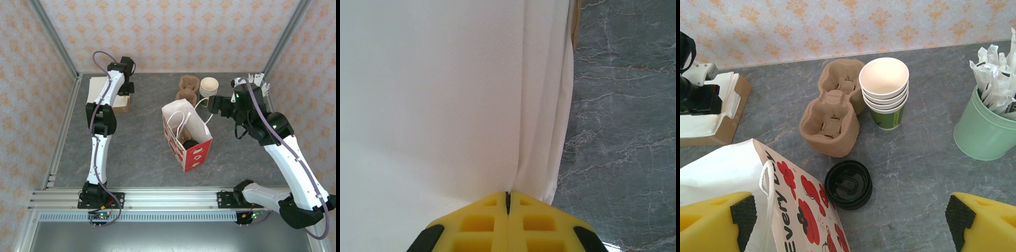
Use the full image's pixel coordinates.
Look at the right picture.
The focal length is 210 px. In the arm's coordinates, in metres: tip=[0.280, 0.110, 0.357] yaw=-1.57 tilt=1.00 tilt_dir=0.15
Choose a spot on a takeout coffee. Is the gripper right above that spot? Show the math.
Takeout coffee: pixel (848, 184)
Spot straight below the gripper: (891, 233)
Offset right in the picture ≈ -0.075 m
Offset up in the picture ≈ 0.088 m
Picture right, in the arm's axes = (cos(yaw), sin(yaw)) = (cos(-1.57), sin(-1.57)) = (0.001, -1.000)
Picture up, in the arm's axes = (-sin(yaw), cos(yaw)) = (1.000, 0.001)
Move = offset right × picture right + offset up × picture up = -0.075 × (0.001, -1.000) + 0.088 × (1.000, 0.001) = (0.088, 0.075) m
Target = tip + move = (0.280, 0.110) + (0.088, 0.075) = (0.368, 0.185) m
Distance to move = √(0.088² + 0.075²) = 0.116 m
Lined up (within 0.02 m)? 0.116 ≥ 0.02, so no
